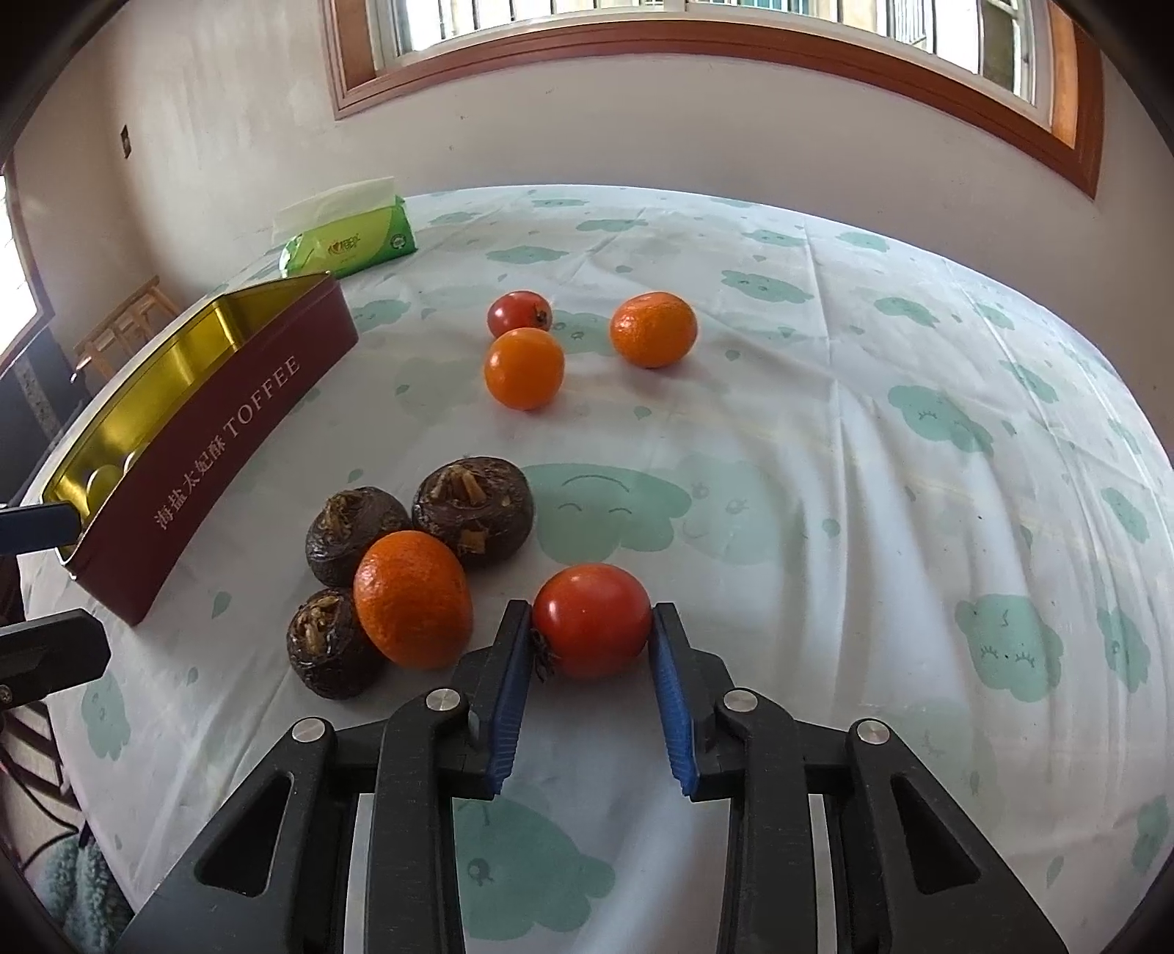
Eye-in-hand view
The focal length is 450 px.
Q1. From one position equally far from both, which of the green tissue pack or the red tomato at x=593, y=614 would only fit entirely in the frame at a wider zoom?
A1. the green tissue pack

Q2. Comparing the red tomato at x=593, y=614 with the green tissue pack, is it an error to call the red tomato at x=593, y=614 the smaller one?
A2. no

Q3. If a function returns true when its first argument is nearer the camera, does `check(the red tomato at x=593, y=614, the green tissue pack)` return true?
A3. yes

Q4. If a cord tied at the lens exactly reached the red tomato at x=593, y=614, would it be too short for the green tissue pack?
A4. yes

Q5. To put the green tissue pack dead centre, is aiming the camera a bit more to the right the correct fix?
A5. no

Q6. If a finger tracing straight across the picture must touch the green tissue pack before the red tomato at x=593, y=614, does it start from the left or right?
A6. left

